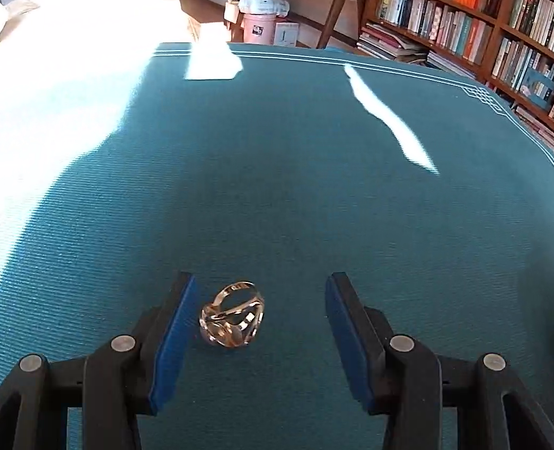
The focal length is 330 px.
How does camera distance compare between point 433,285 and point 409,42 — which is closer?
point 433,285

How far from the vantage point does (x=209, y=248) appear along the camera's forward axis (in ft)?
0.639

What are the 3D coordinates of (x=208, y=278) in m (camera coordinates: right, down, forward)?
(-0.039, 0.031, 0.182)

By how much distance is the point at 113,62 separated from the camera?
354 mm

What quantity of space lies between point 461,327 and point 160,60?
426mm

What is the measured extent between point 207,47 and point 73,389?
1.468 ft

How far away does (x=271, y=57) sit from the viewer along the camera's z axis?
397 millimetres

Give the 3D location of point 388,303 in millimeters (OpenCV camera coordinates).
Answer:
(68, 48, 186)

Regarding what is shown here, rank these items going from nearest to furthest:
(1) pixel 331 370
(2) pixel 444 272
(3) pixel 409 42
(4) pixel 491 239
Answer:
1. (1) pixel 331 370
2. (2) pixel 444 272
3. (4) pixel 491 239
4. (3) pixel 409 42

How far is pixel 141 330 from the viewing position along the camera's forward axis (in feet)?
0.275

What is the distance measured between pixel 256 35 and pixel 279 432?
2660mm

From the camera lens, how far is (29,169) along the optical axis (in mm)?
214

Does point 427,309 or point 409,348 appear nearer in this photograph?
point 409,348

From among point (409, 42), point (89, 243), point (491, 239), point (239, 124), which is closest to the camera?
point (89, 243)

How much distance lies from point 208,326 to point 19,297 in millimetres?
121

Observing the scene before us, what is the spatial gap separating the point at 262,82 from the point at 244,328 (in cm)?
28.6

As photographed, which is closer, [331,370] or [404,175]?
[331,370]

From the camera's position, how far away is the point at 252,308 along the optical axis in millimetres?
155

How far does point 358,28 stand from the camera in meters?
1.626

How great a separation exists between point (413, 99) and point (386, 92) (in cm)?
3.9

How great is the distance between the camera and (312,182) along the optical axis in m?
0.245

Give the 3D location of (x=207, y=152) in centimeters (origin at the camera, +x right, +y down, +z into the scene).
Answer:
(-5.6, -5.8, 25.3)

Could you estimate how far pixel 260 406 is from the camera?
140mm
